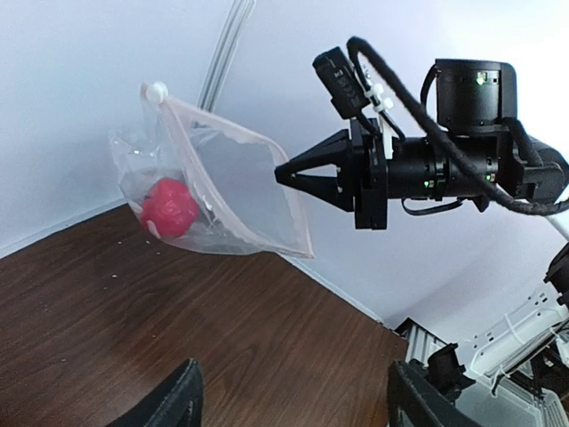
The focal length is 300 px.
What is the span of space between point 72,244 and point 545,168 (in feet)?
2.277

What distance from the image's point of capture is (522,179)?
19.7 centimetres

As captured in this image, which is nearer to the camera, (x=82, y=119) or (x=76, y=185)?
(x=82, y=119)

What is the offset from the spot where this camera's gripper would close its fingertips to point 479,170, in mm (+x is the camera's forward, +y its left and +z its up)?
(124, -158, 97)

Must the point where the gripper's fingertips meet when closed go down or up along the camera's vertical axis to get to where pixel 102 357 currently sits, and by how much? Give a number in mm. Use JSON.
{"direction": "down", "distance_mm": 140}

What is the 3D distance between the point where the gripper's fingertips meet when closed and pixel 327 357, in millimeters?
467

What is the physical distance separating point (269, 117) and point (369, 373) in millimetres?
583

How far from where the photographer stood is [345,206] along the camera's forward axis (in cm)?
27.4

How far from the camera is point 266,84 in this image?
62.9 centimetres

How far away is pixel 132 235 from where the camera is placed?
0.550 metres

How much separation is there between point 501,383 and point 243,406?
2.303ft

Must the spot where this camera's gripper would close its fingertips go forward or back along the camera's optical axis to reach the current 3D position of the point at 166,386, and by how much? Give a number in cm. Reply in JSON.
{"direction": "back", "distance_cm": 2.1}

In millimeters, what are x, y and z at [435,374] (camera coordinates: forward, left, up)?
(422, -242, -258)

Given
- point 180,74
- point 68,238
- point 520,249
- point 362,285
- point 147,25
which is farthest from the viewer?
point 362,285

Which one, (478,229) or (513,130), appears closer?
(513,130)

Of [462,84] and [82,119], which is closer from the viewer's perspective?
[462,84]

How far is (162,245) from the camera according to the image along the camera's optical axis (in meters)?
0.568

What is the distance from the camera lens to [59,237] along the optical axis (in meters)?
0.454

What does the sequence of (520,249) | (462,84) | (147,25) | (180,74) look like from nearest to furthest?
1. (462,84)
2. (147,25)
3. (520,249)
4. (180,74)

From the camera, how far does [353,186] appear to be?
0.843ft

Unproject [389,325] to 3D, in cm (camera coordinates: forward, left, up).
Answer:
(70.9, -25.1, -26.3)

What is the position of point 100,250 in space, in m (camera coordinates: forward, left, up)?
(0.484, 0.361, -0.052)

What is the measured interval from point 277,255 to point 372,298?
10.13 inches

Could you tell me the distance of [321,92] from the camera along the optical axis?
1.916 feet

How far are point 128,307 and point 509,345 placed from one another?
23.93 inches

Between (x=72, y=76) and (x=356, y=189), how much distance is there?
48.0 centimetres

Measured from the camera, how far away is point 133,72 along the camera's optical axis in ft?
1.540
